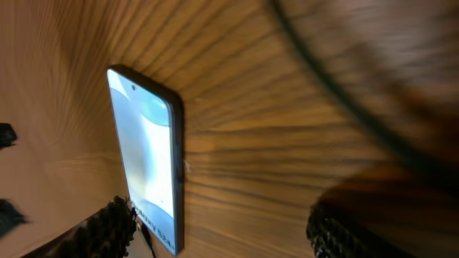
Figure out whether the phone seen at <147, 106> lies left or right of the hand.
left
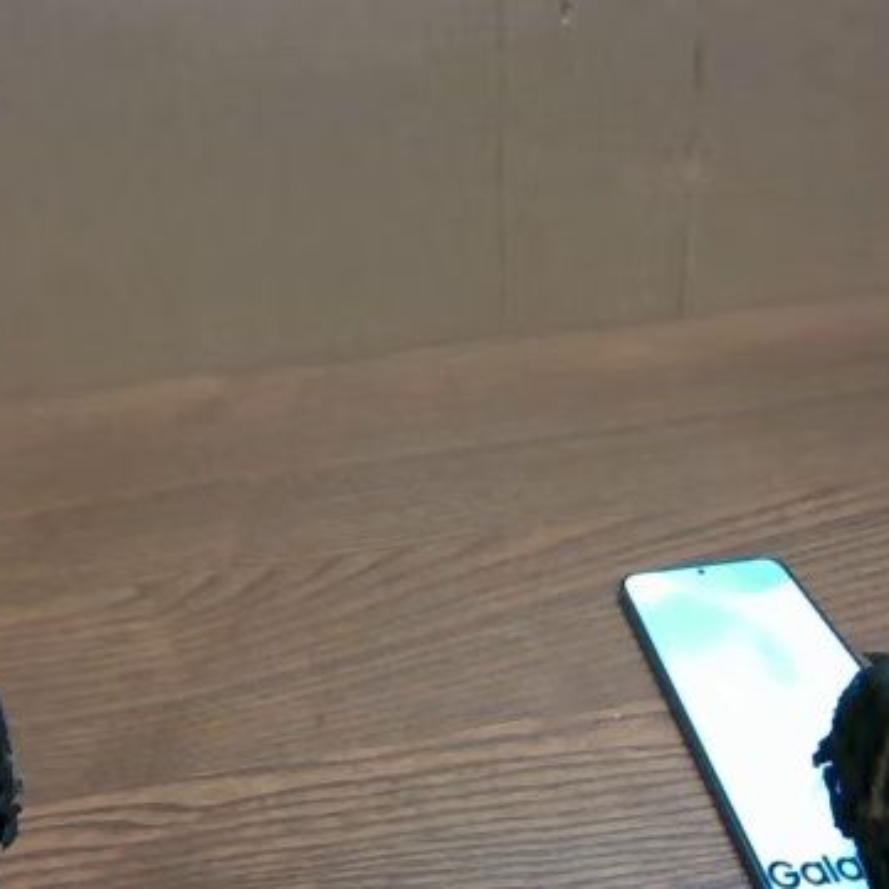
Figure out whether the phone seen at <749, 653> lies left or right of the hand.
right
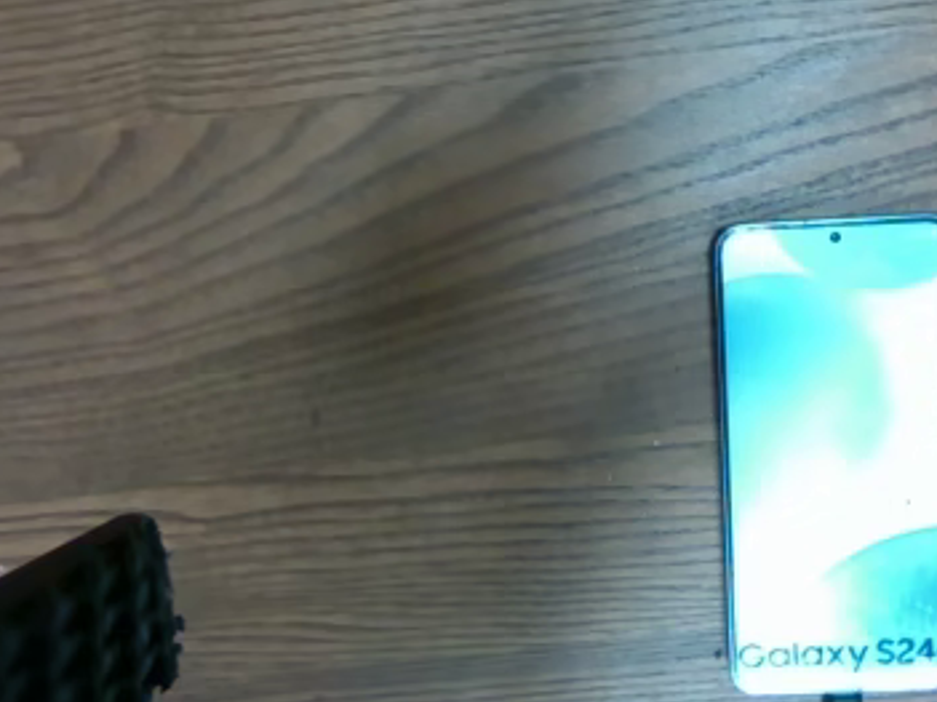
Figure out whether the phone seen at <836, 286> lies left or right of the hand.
right
